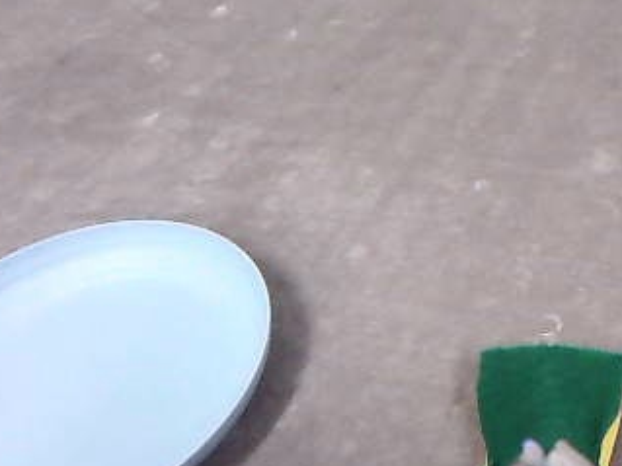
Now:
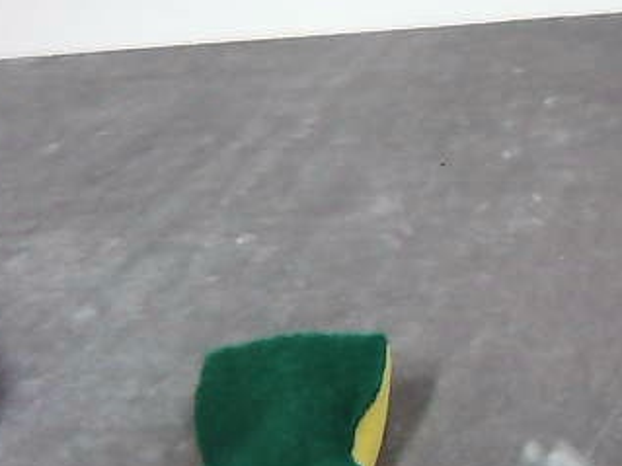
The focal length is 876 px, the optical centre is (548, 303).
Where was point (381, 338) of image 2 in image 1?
[621, 356]
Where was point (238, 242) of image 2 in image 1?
[477, 188]
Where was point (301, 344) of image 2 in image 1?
[561, 355]
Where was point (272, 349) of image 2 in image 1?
[538, 358]
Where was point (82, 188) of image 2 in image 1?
[329, 95]
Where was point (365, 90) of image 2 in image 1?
out of view
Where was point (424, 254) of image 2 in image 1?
out of view
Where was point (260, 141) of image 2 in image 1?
[482, 56]
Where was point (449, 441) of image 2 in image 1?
out of view
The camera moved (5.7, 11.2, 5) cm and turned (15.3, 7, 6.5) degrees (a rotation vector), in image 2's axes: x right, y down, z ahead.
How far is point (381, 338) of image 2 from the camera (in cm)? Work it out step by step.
Same point in image 1: (621, 356)
Lens distortion: small
With the camera's turn undone = (621, 356) rotated by (-15.3, -7, -6.5) degrees = (534, 597)
Disparity in y = 597 - 338 = 259 px
Pixels from centre = 597 - 303 = 294 px
Depth = (focal length · move down - pixels from centre · move ahead) / disparity = (876 · 11.2 - 294 · 5) / 259 = (9811.2 - 1470) / 259 = 8341.2 / 259 = 32.2 cm
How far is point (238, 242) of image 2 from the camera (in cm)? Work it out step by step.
Same point in image 1: (477, 188)
Lens distortion: small
With the camera's turn undone = (477, 188) rotated by (-15.3, -7, -6.5) degrees = (368, 438)
Disparity in y = 438 - 242 = 196 px
Pixels from centre = 438 - 303 = 135 px
Depth = (focal length · move down - pixels from centre · move ahead) / disparity = (876 · 11.2 - 135 · 5) / 196 = (9811.2 - 675) / 196 = 9136.2 / 196 = 46.6 cm
